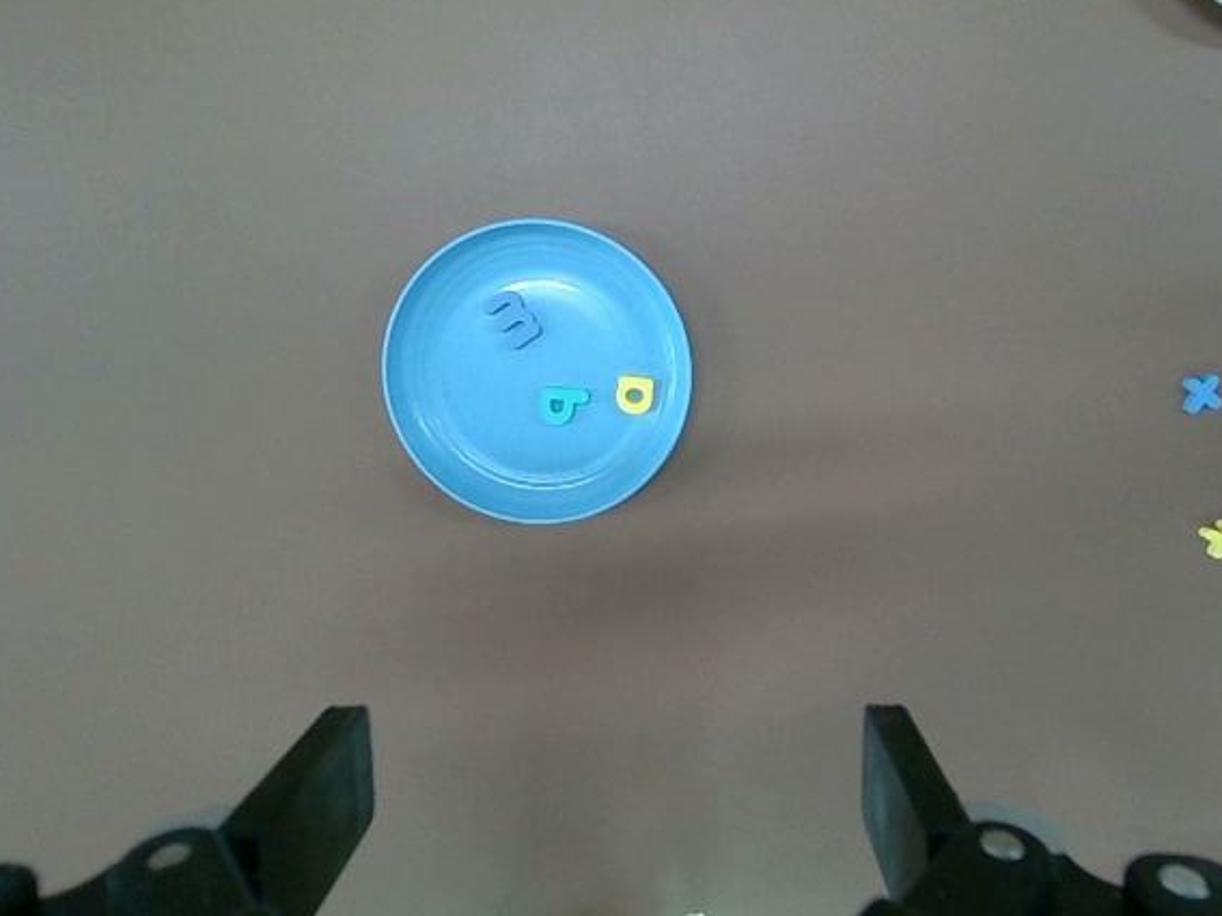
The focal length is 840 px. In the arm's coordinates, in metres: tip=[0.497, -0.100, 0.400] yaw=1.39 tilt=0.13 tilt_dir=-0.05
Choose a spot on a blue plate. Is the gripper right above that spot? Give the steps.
Blue plate: pixel (533, 345)
Spot straight below the gripper: (646, 372)
Error right in the picture: about -0.074 m
Error up in the picture: about 0.018 m
Picture right, in the arm's axes = (cos(yaw), sin(yaw)) = (cos(1.39), sin(1.39)) = (0.180, 0.984)
Picture up, in the arm's axes = (-sin(yaw), cos(yaw)) = (-0.984, 0.180)
Move = error right * picture right + error up * picture up = -0.074 * (0.180, 0.984) + 0.018 * (-0.984, 0.180) = (-0.031, -0.070) m
Target = tip + move = (0.497, -0.100) + (-0.031, -0.070) = (0.466, -0.170) m
Distance to move = sqrt((-0.031)^2 + (-0.070)^2) = 0.077 m
Lined up (within 0.02 m)? 0.077 >= 0.02, so no
